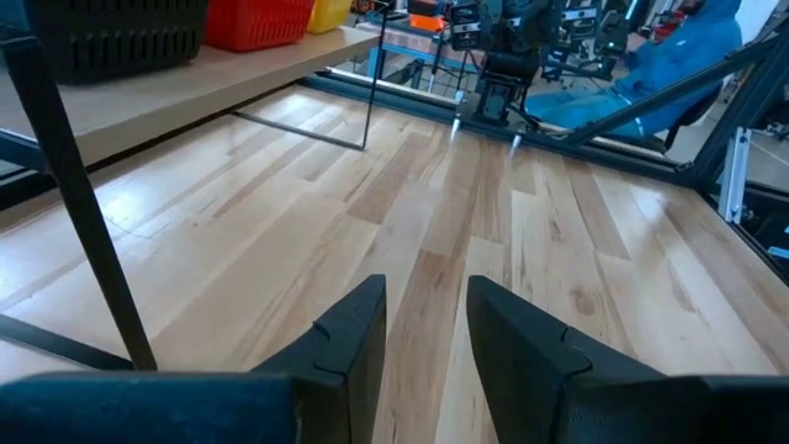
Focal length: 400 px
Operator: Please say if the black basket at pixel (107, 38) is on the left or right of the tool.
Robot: left
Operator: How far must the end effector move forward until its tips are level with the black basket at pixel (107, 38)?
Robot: around 9.2 cm
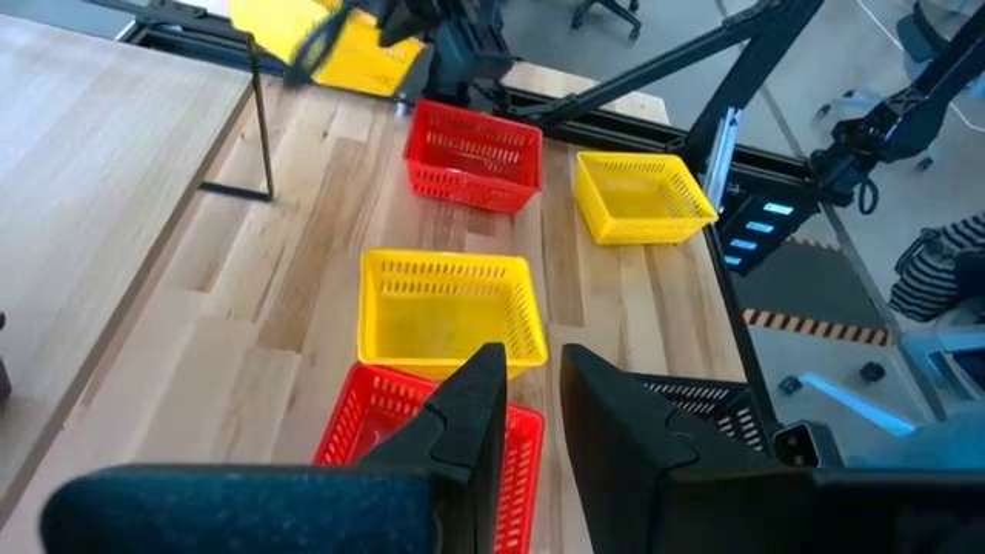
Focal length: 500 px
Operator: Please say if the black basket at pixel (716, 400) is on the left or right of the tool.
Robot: right
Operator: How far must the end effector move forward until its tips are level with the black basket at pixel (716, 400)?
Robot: around 31.0 cm
